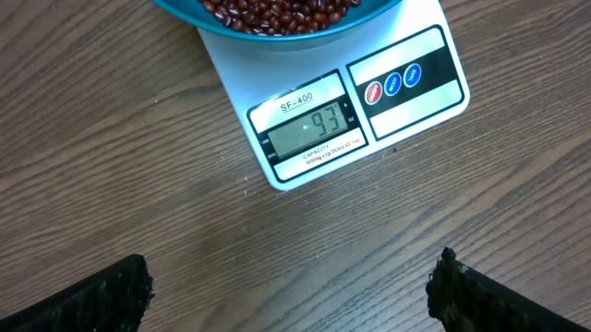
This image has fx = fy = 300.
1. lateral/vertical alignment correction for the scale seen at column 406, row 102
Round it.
8 cm to the right, 2 cm up
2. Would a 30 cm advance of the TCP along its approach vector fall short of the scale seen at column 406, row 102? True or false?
false
